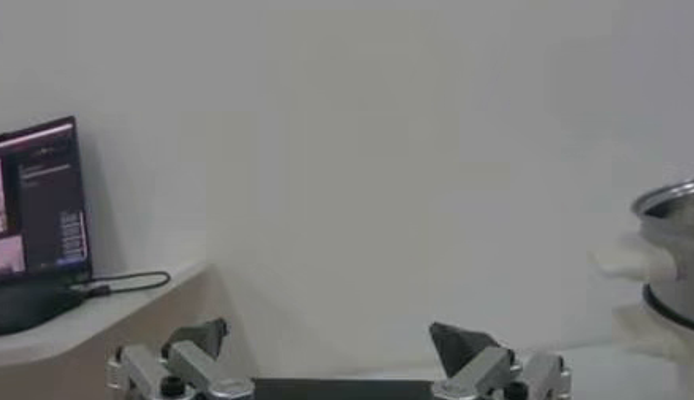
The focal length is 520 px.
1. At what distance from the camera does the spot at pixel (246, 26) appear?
76.5 cm
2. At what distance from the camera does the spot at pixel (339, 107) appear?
74.7 cm
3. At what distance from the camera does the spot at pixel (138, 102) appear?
80.8 cm
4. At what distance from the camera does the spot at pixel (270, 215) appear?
77.9 cm
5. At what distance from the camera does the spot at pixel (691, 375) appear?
38.4 cm
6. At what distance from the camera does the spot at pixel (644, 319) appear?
42.4 cm
